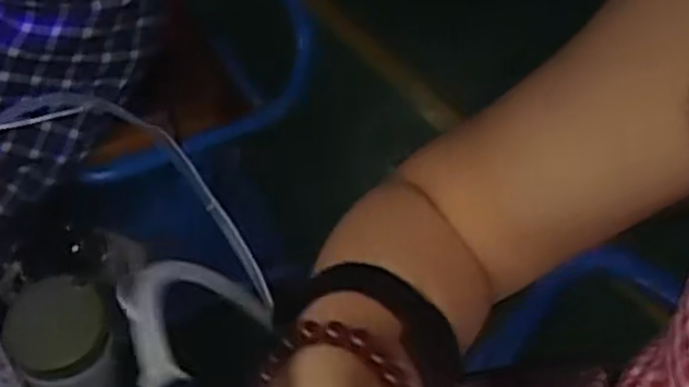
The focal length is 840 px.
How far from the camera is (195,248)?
1.275 meters

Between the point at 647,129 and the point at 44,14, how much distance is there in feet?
2.242

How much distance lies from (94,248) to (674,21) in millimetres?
1061

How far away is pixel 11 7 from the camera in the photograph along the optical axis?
80.8cm

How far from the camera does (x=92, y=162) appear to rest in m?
0.952

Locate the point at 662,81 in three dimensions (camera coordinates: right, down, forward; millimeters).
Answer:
(99, -35, 275)

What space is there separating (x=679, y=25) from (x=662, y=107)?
1.08 inches

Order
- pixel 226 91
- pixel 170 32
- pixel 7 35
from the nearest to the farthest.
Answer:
pixel 7 35, pixel 170 32, pixel 226 91

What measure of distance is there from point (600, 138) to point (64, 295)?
0.444m

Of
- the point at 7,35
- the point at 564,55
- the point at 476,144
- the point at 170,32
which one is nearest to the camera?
the point at 564,55

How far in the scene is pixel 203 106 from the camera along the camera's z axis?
102.2 cm

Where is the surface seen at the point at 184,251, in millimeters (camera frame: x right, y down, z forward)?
(-244, 88, 1270)

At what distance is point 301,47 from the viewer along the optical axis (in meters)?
1.089

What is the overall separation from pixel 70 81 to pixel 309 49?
13.79 inches

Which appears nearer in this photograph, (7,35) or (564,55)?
(564,55)

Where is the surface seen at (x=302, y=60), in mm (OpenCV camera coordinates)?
(-55, -174, 1097)

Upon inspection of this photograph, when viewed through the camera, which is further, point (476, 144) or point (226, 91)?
point (226, 91)

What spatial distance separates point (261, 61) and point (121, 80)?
210mm

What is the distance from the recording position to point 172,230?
1.240 m

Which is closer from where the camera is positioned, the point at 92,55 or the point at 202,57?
the point at 92,55

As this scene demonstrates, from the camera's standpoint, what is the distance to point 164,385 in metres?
0.187

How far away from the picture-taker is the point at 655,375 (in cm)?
38.1

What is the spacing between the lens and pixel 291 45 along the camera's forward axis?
1072 mm
